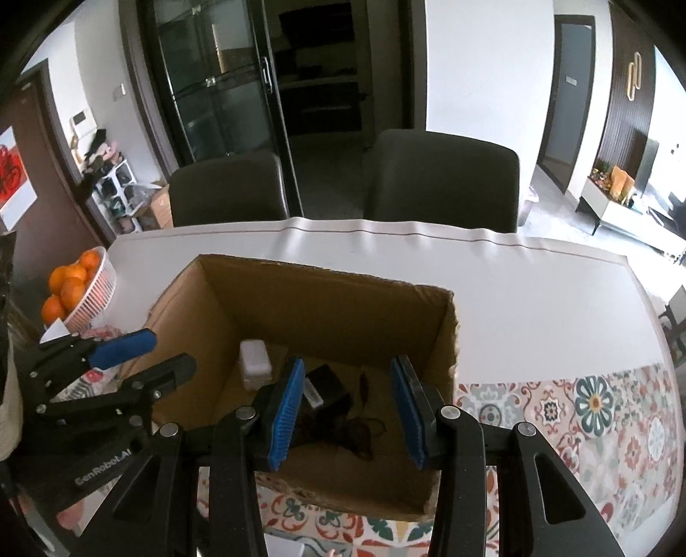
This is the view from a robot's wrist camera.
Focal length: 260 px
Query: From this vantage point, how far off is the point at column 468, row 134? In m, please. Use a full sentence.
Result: From the lens, the point at column 468, row 134 is about 0.973 m away.
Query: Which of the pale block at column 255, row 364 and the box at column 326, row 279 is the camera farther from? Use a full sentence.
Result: Comparing how far the pale block at column 255, row 364 and the box at column 326, row 279 are from the camera, the farther is the pale block.
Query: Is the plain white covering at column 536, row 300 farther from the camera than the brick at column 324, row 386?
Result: Yes.
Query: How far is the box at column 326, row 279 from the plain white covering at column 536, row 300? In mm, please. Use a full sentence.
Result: The distance separating the box at column 326, row 279 and the plain white covering at column 536, row 300 is roughly 343 mm.
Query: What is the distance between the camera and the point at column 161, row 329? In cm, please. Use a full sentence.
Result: Relative to the camera, the point at column 161, row 329 sits at a depth of 19.2 cm.
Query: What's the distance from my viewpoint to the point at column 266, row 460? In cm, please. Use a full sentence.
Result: The estimated depth of the point at column 266, row 460 from the camera is 6.3 cm.
